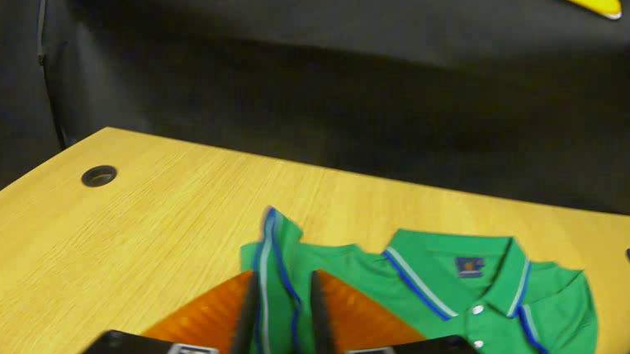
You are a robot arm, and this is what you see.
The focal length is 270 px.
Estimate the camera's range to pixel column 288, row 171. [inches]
12.7 in

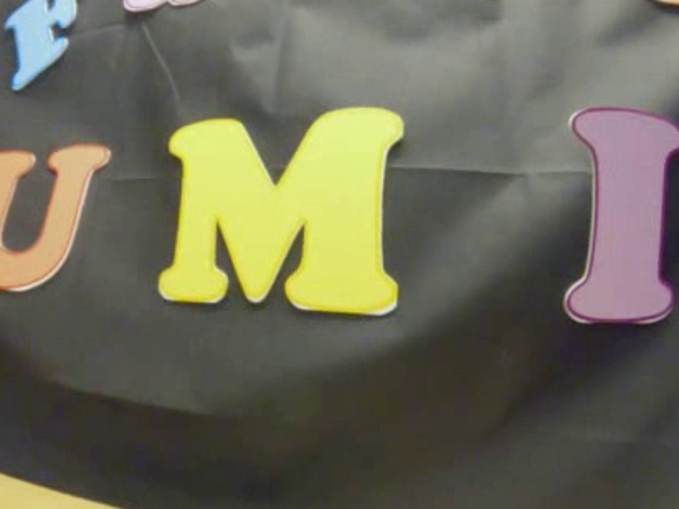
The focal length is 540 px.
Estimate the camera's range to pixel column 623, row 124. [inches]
23.5 in

